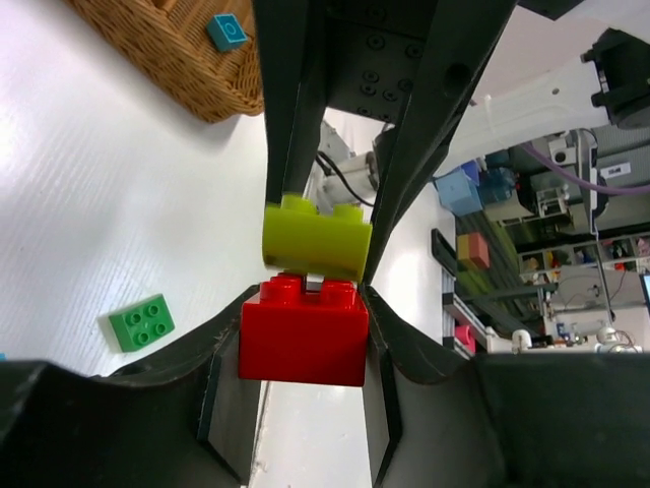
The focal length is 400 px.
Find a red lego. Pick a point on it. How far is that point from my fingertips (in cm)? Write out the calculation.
Where the fingertips would meet: pixel (310, 294), depth: about 14.9 cm
Red lego: pixel (301, 336), depth: about 10.3 cm
Forward = object depth - fingertip depth = 10.3 - 14.9 = -4.6 cm
Right of the fingertips: about 0.0 cm
Down from the fingertips: about 0.5 cm
Total distance = sqrt(forward^2 + right^2 + down^2) = sqrt((-4.6)^2 + 0.0^2 + 0.5^2) = 4.6 cm
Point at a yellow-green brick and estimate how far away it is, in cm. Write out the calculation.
Location: (303, 241)
Edge pixels: (263, 227), (368, 247)
Size in the image = sqrt((368 - 263)^2 + (247 - 227)^2) = 107 px
Real size: about 3.2 cm
Distance from the camera = focal length * real size / size in the image = 400 * 3.2 / 107 = 12.0 cm
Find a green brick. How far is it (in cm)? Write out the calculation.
Location: (140, 324)
Edge pixels: (135, 305), (150, 343)
Size in the image = sqrt((150 - 135)^2 + (343 - 305)^2) = 41 px
Real size: about 3.2 cm
Distance from the camera = focal length * real size / size in the image = 400 * 3.2 / 41 = 31.2 cm
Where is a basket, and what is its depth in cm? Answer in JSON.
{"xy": [160, 35], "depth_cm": 33.3}
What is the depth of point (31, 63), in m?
0.297
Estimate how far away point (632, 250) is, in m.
4.085
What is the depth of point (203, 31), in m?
0.444
